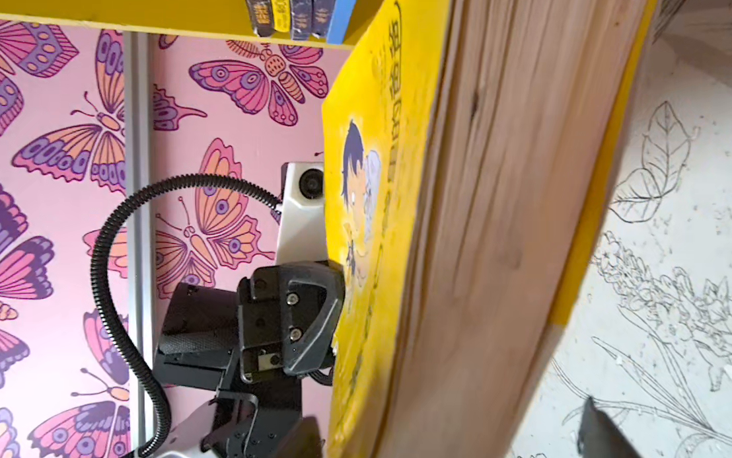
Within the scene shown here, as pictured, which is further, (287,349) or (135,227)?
(135,227)

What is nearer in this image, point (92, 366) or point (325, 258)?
point (325, 258)

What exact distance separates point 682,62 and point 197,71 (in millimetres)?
705

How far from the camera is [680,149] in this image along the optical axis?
0.180 m

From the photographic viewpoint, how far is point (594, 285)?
249mm

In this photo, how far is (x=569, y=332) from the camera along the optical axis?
279 mm

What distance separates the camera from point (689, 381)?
7.30 inches

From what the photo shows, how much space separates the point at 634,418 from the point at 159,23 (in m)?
0.393

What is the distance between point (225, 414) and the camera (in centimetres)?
42.6

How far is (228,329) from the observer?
0.383m

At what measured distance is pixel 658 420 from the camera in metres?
0.205

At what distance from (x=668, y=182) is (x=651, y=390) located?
99 millimetres

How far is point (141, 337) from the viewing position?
2.478 ft

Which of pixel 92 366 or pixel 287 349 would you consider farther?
pixel 92 366

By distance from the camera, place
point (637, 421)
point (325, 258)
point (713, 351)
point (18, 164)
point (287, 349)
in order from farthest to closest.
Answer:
point (18, 164) → point (325, 258) → point (287, 349) → point (637, 421) → point (713, 351)

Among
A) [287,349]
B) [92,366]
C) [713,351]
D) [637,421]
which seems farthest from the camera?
[92,366]

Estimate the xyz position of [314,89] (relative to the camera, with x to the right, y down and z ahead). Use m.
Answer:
(-0.081, -0.221, 0.760)

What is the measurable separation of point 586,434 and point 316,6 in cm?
27.9

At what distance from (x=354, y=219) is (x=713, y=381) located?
176 mm

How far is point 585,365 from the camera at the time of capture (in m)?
0.263

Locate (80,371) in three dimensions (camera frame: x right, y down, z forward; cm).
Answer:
(-40.9, 19.2, 77.7)

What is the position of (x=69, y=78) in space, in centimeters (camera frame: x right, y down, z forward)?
(-41.6, -20.8, 72.0)

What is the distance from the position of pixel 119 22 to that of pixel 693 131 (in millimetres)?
374
